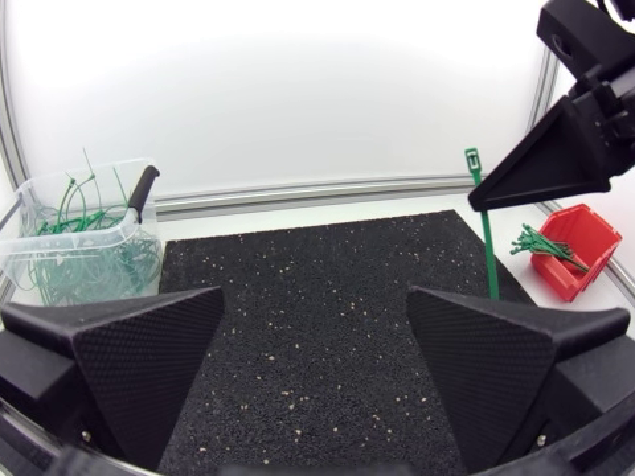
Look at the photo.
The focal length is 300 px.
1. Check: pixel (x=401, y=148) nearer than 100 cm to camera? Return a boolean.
true
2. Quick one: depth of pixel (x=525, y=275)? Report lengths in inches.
19.4 in
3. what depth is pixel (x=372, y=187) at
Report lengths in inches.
25.5 in
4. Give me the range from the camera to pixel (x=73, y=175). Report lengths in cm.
35.3 cm
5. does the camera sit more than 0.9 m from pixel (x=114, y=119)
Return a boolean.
false
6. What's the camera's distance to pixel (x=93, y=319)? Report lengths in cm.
4.7 cm
